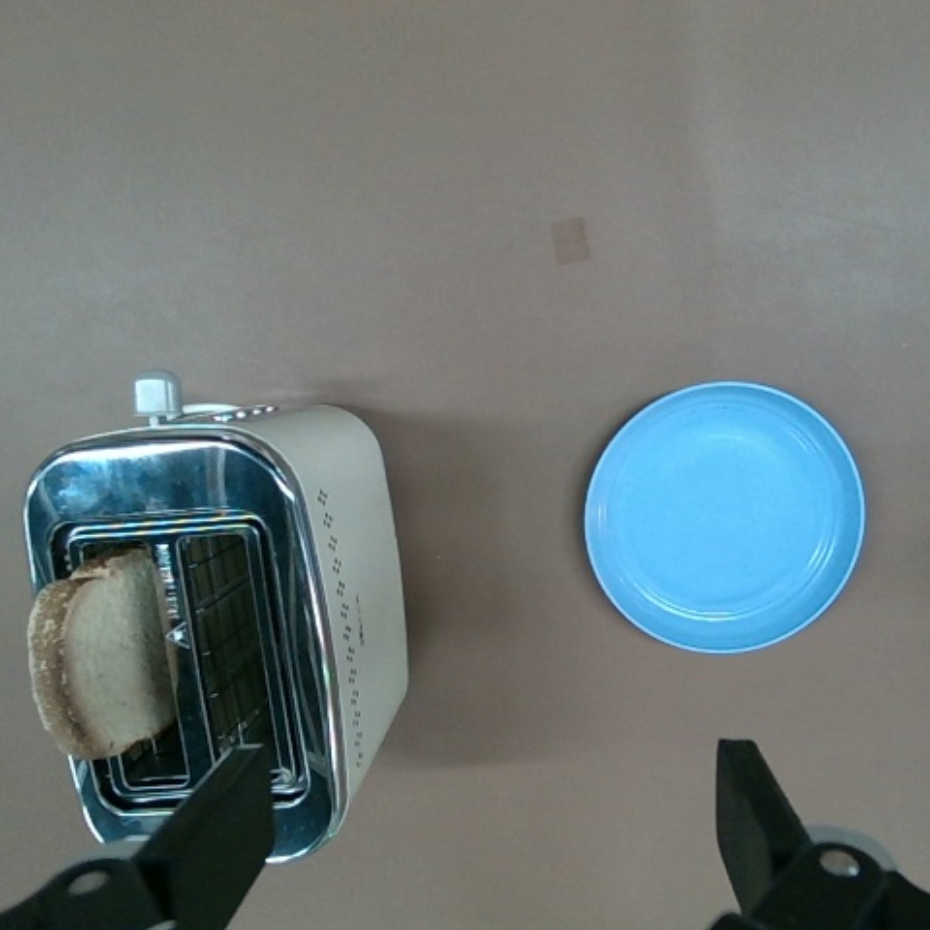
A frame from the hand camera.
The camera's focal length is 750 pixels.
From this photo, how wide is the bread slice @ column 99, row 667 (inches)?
About 2.7 inches.
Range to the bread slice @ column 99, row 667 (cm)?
About 36.9 centimeters.
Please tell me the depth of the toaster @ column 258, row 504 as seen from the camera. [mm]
About 379 millimeters.
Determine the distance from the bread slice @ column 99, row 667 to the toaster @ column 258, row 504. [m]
About 0.111 meters.
